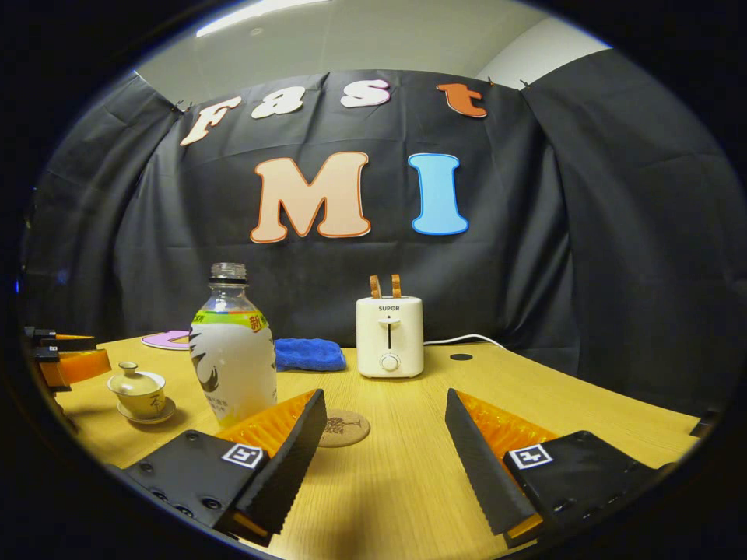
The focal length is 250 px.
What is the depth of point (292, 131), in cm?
70.3
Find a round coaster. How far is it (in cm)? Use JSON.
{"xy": [346, 428], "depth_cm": 26.5}
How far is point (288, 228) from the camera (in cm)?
71.7
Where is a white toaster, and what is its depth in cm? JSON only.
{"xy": [387, 316], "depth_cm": 47.5}
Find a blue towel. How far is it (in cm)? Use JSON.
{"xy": [315, 355], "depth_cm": 52.8}
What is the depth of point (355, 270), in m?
0.746
